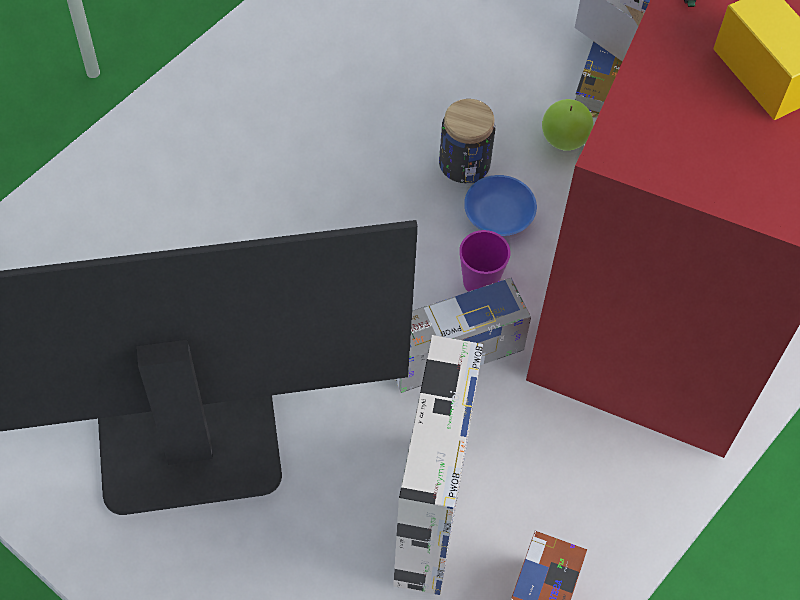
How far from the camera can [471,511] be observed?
1734 mm

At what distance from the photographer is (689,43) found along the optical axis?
148.4 cm

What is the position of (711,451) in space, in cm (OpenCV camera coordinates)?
(39.3, 19.1, 177.6)

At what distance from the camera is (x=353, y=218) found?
1.94 metres

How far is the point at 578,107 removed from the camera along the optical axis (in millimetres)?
1962

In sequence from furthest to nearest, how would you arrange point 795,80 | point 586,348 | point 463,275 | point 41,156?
point 41,156
point 463,275
point 586,348
point 795,80

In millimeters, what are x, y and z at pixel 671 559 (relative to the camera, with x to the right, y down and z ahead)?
(329, 315, 1710)

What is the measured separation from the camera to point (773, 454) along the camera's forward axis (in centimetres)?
258.3

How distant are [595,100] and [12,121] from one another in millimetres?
1403

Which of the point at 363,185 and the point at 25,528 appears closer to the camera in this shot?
the point at 25,528

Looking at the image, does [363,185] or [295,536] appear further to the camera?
[363,185]

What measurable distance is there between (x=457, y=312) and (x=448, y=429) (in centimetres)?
31.8

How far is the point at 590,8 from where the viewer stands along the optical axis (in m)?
2.02

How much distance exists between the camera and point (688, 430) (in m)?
1.76

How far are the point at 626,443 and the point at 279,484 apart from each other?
440 mm

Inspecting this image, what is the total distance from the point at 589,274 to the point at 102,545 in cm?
67.0

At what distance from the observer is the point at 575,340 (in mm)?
1687
